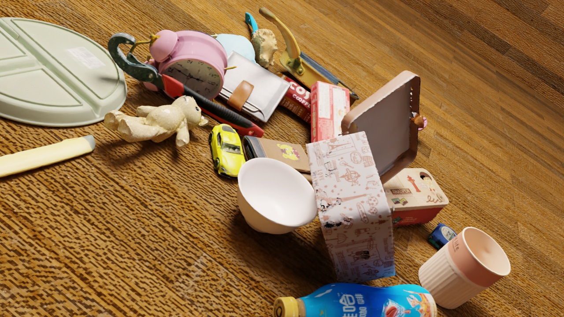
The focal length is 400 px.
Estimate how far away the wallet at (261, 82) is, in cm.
74.5
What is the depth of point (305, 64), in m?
0.780
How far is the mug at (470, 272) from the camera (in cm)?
62.3
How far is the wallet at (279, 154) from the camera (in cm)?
66.2
